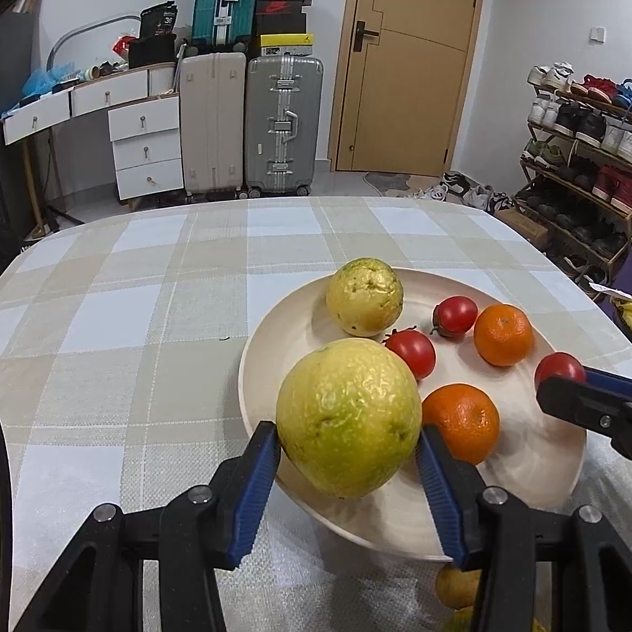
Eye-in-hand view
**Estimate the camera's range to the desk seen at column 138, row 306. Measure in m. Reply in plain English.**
The camera sees the desk seen at column 138, row 306 at a depth of 0.223 m.

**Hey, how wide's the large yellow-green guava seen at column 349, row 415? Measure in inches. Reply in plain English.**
The large yellow-green guava seen at column 349, row 415 has a width of 2.0 in.

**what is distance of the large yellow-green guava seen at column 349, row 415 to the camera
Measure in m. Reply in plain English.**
The large yellow-green guava seen at column 349, row 415 appears at a camera distance of 0.097 m.

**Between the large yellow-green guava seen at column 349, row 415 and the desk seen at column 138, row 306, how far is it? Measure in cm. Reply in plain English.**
A string stretched from the desk seen at column 138, row 306 to the large yellow-green guava seen at column 349, row 415 would measure 21.2 cm.

